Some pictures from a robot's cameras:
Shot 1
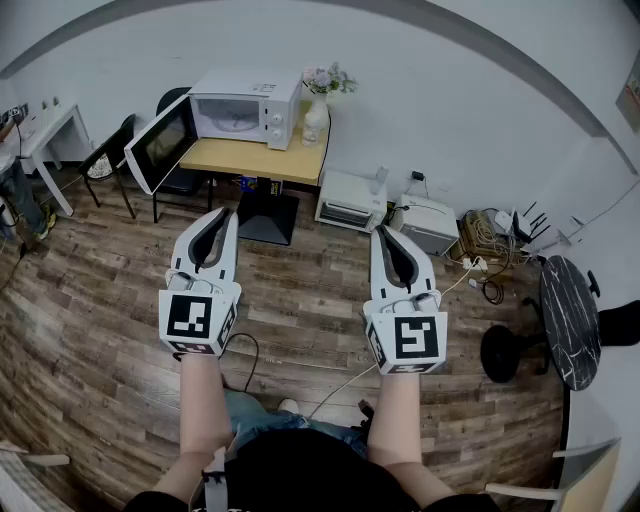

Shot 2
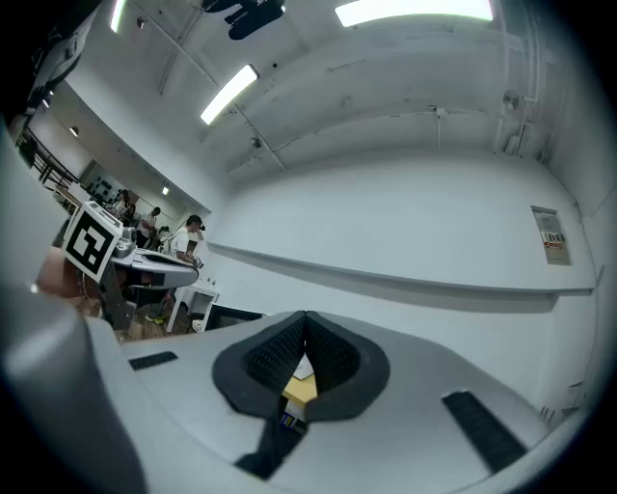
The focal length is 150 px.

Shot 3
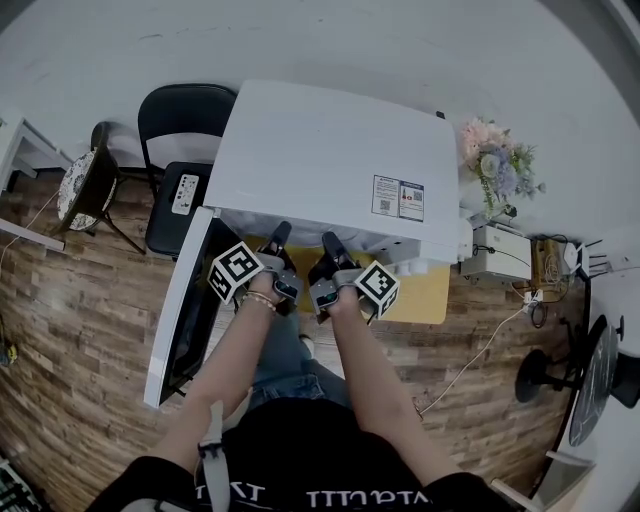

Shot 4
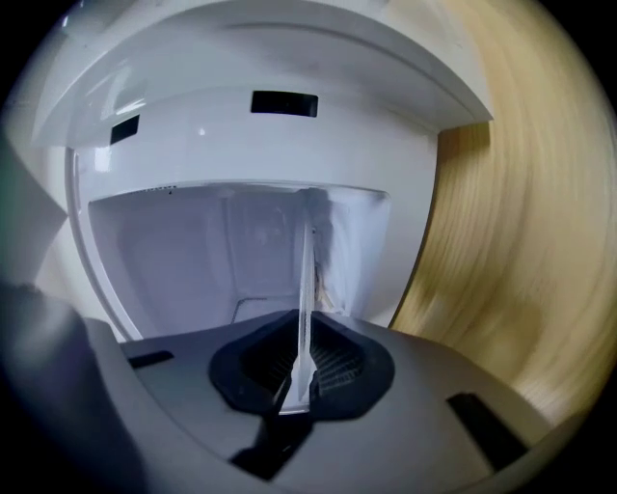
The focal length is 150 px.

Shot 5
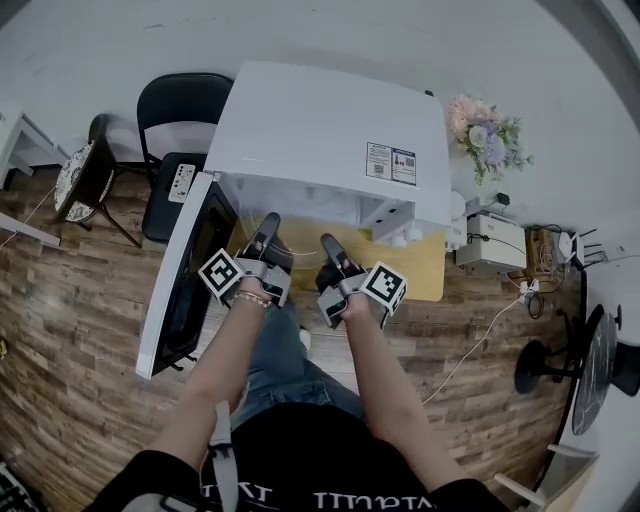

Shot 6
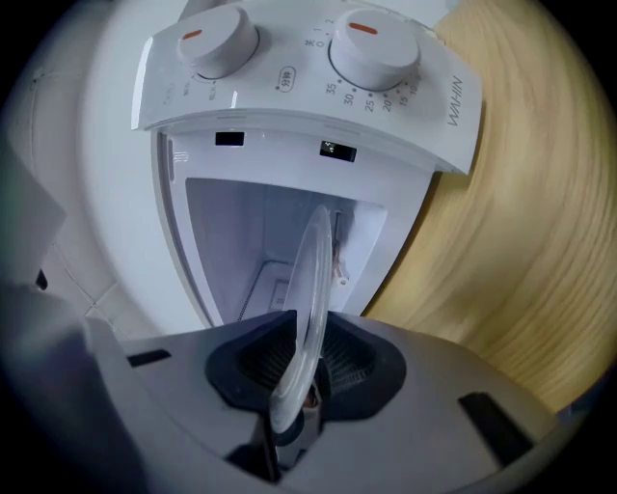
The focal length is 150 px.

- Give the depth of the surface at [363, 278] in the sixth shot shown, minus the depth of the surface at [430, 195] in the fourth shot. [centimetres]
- 8 cm
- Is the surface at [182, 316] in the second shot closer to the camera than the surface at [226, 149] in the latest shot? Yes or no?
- no
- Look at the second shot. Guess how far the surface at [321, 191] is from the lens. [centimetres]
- about 172 cm
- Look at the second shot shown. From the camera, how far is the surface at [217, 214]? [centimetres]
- about 307 cm
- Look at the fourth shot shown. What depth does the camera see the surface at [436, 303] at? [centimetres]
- about 8 cm
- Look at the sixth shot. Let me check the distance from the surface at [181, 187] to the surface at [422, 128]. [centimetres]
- about 19 cm
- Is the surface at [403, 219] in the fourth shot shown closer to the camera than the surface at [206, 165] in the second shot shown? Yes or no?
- yes
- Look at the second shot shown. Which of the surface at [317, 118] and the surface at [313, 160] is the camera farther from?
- the surface at [313, 160]
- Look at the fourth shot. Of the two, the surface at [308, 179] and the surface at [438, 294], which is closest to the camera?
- the surface at [308, 179]
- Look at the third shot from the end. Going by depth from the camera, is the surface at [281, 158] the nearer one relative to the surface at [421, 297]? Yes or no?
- yes
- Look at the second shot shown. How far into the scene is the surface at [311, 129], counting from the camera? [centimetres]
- about 175 cm
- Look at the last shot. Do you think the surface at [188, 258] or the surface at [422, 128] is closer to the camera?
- the surface at [422, 128]
